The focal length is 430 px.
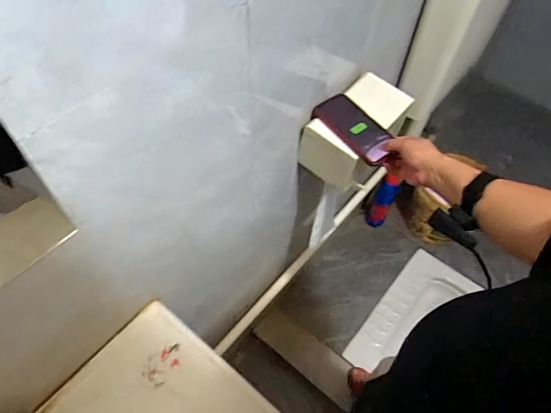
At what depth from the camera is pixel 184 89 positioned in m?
0.50

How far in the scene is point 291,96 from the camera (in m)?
0.79

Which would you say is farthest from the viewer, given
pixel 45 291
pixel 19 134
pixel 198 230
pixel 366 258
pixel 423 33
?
pixel 366 258

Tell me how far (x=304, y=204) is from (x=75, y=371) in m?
0.71

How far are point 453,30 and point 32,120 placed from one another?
96.6 centimetres

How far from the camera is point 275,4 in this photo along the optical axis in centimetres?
54.0

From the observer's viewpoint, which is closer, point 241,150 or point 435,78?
point 241,150

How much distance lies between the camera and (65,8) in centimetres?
33.1

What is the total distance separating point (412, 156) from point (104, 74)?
1.617ft

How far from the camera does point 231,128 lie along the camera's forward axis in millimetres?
609

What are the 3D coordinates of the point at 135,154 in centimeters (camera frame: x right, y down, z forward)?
(-15.9, -6.0, 48.6)

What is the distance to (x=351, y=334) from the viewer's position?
1436 millimetres

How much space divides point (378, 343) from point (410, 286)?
27.2 cm

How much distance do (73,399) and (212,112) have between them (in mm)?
464

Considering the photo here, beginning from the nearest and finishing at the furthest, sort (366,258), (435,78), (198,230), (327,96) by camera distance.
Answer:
(198,230), (327,96), (435,78), (366,258)

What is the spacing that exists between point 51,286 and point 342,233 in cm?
126.3

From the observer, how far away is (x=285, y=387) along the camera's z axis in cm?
134.9

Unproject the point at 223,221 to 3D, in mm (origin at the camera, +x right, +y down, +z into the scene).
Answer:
(-99, 28, 815)

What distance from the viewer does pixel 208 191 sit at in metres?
0.69

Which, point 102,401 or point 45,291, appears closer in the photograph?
point 45,291

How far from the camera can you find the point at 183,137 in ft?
1.79

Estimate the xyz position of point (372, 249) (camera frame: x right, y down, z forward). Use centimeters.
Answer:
(37.7, 16.8, 166.3)

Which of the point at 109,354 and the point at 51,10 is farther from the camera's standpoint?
the point at 109,354
